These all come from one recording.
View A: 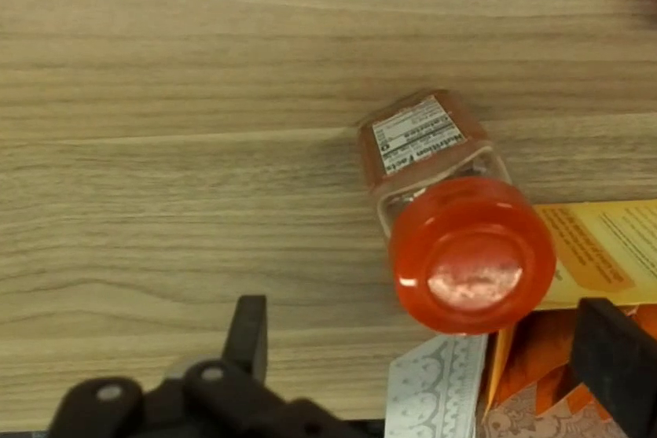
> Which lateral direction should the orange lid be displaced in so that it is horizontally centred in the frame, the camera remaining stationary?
Left
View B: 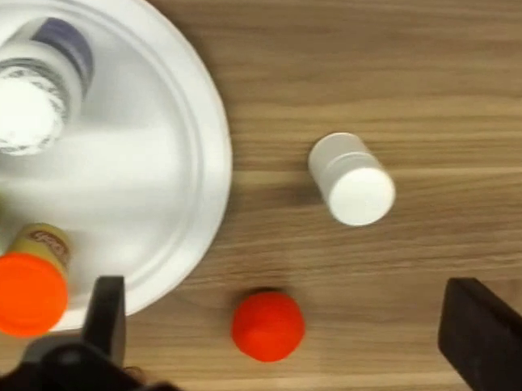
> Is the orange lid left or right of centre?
Left
